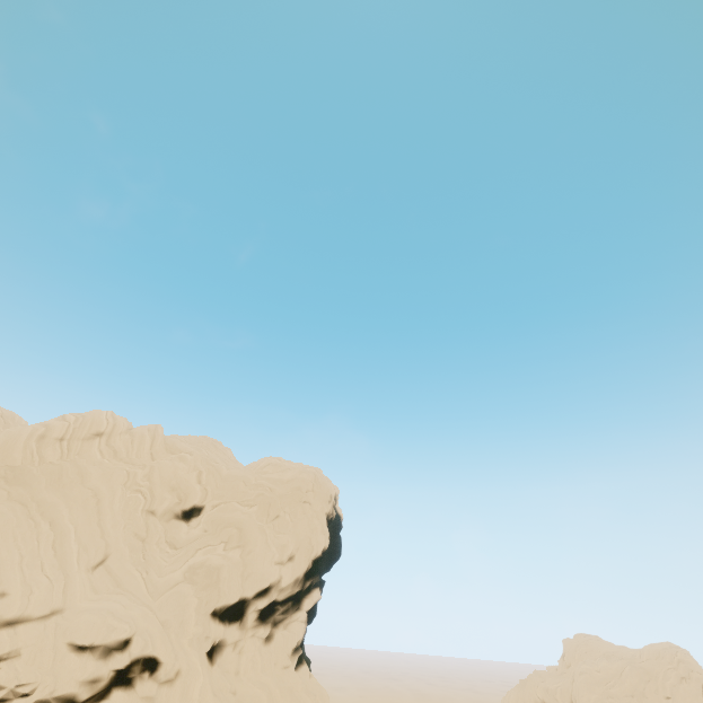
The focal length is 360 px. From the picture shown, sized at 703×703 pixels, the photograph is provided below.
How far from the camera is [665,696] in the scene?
63721mm

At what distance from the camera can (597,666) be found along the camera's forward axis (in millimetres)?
70652

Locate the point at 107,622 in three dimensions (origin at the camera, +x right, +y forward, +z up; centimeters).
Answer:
(-1562, 2303, -1756)

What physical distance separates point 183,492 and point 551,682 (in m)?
88.6

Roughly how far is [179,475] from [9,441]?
48.3 feet

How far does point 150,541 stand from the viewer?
3076 cm

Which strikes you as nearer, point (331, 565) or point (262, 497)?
point (262, 497)

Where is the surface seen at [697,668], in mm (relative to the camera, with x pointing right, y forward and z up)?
(63234, 65316, -58258)

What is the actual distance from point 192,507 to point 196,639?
11315 mm

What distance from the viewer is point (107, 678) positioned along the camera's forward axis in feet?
72.8

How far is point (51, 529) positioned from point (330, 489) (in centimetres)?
2423

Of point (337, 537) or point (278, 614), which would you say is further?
point (337, 537)

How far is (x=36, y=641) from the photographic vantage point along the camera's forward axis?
21.6 m

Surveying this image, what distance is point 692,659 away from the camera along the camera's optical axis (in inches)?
2623

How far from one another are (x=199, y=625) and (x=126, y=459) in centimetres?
1858

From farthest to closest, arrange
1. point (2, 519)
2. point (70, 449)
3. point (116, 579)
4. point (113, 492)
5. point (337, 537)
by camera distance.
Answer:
1. point (337, 537)
2. point (70, 449)
3. point (113, 492)
4. point (116, 579)
5. point (2, 519)

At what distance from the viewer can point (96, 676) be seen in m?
21.9

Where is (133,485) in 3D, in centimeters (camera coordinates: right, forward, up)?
(-2019, 3345, -1272)

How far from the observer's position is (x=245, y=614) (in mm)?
28023

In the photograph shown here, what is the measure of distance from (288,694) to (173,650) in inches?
365

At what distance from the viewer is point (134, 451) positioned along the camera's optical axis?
125ft

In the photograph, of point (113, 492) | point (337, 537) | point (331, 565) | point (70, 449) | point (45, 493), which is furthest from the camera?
point (337, 537)

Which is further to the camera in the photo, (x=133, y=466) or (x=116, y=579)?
(x=133, y=466)
